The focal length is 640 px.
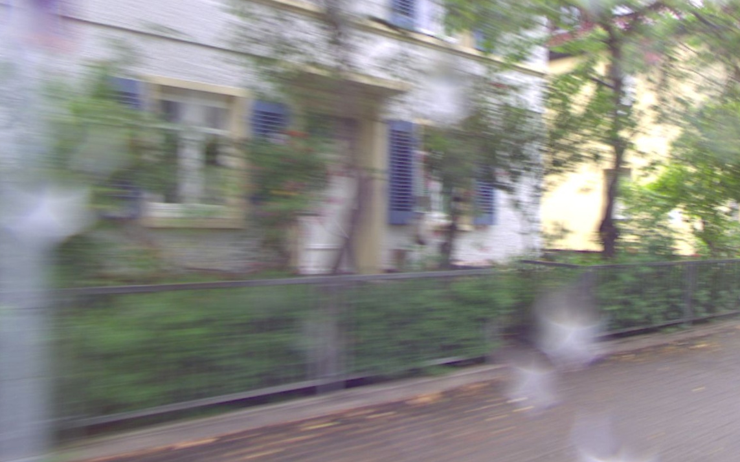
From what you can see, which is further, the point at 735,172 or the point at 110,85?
the point at 735,172

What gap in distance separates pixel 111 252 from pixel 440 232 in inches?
190

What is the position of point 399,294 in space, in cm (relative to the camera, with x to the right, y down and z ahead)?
(26, 52, 545)

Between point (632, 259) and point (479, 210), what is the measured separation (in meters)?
2.85

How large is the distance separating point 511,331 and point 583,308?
1283 millimetres

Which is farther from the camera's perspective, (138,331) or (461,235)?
(461,235)

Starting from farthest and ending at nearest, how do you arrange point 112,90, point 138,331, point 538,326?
point 538,326
point 112,90
point 138,331

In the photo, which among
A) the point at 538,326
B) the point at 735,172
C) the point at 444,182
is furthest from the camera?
the point at 735,172

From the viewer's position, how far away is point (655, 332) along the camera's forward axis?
313 inches

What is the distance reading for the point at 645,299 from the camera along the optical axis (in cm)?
768

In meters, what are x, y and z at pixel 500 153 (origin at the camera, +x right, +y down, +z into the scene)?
(1.57, -0.90, 7.60)

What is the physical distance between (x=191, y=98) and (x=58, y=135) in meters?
3.84

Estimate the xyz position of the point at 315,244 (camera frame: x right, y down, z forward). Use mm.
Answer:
(-800, 190, 9751)

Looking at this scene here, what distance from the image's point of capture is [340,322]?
16.9 ft

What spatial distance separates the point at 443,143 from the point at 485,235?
144 inches

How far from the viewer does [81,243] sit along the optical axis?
706 cm

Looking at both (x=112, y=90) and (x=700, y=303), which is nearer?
(x=112, y=90)

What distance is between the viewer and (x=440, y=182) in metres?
9.56

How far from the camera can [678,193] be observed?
427 inches

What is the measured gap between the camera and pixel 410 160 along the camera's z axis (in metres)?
10.4

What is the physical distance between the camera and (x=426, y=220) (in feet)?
30.8

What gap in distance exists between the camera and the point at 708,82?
16.7 metres

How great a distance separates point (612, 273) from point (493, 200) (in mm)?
4255
